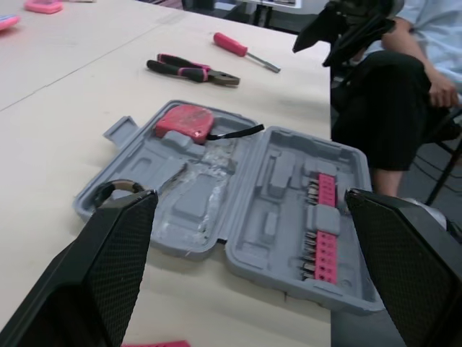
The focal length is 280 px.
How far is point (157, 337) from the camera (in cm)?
18.0
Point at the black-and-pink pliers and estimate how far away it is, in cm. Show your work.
Location: (167, 64)
Endpoints: (148, 60), (239, 81)
Size in pixels = sqrt((239 - 148)**2 + (81 - 60)**2) = 93 px
Actual size ~ 15.3 cm
Distance from the camera = focal length * actual size / size in pixels = 280 * 15.3 / 93 = 46.1 cm
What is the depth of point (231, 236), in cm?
22.4
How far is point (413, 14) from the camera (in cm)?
99.6
